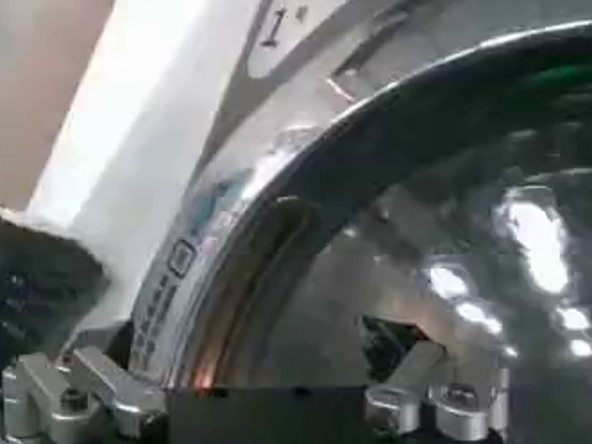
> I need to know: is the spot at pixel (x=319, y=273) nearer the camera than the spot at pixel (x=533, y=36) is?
no
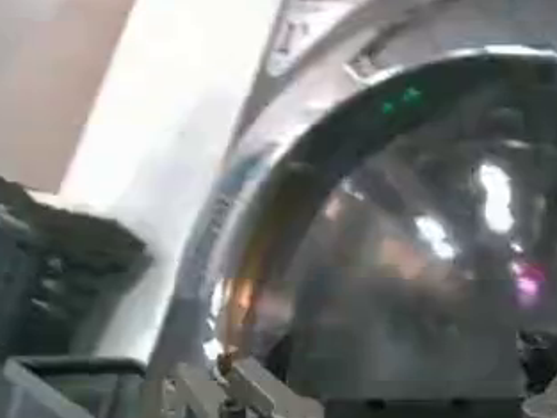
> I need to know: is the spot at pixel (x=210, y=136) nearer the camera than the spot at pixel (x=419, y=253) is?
no
